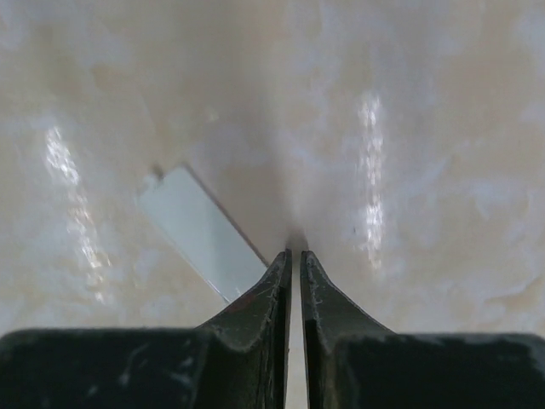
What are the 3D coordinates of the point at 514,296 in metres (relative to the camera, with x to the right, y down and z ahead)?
(0.112, 0.043, 0.159)

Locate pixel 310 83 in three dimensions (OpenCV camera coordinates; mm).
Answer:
(14, -42, 129)

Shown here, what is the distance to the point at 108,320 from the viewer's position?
0.528 ft

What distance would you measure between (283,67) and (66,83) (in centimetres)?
7.3

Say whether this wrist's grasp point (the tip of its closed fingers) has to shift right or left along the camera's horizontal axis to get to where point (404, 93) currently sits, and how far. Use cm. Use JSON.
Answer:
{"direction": "right", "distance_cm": 3.8}

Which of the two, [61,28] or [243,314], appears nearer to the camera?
[243,314]

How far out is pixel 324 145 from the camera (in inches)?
5.36

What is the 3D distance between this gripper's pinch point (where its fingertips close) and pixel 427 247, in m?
0.056

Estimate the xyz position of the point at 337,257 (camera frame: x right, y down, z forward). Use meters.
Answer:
(0.027, 0.022, 0.152)

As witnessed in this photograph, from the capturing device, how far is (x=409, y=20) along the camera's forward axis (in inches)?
4.79

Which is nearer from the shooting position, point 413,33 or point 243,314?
point 243,314

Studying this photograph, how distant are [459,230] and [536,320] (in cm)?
6.7

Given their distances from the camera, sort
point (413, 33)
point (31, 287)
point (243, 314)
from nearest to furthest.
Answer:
point (243, 314) → point (413, 33) → point (31, 287)

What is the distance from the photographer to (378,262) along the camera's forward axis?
15.2cm

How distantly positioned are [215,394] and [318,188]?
11.4 centimetres

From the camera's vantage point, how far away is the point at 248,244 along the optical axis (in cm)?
15.0

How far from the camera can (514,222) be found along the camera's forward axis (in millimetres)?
147

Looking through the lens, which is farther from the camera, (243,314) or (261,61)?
(261,61)

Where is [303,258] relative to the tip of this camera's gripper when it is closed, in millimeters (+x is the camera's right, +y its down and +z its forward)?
(2, -2, -14)

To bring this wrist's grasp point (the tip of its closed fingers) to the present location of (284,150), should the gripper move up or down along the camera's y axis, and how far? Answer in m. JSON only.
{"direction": "up", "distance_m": 0.041}

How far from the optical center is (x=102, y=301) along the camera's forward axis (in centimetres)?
15.8

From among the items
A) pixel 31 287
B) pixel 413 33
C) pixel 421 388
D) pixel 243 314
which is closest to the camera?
pixel 421 388

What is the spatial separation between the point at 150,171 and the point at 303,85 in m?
0.064

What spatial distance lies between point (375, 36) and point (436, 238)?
8.3cm

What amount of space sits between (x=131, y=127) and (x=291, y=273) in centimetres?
7.6

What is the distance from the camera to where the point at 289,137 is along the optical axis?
0.444 feet

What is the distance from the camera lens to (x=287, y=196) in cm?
14.3
